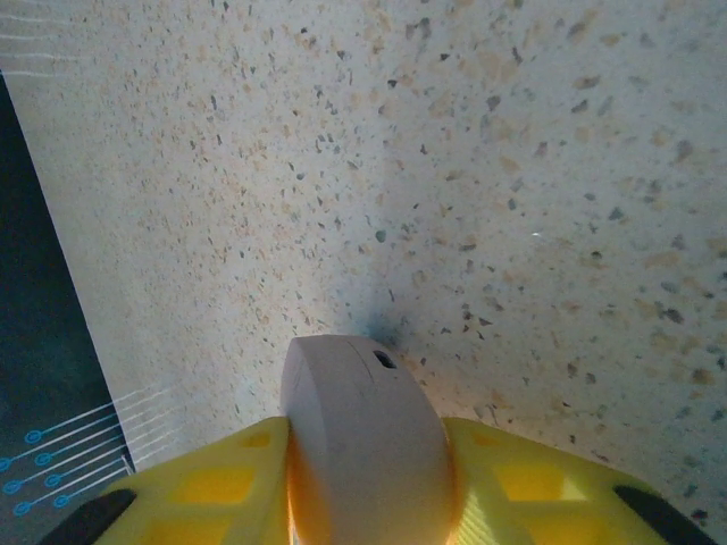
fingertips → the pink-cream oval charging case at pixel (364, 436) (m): 0.02
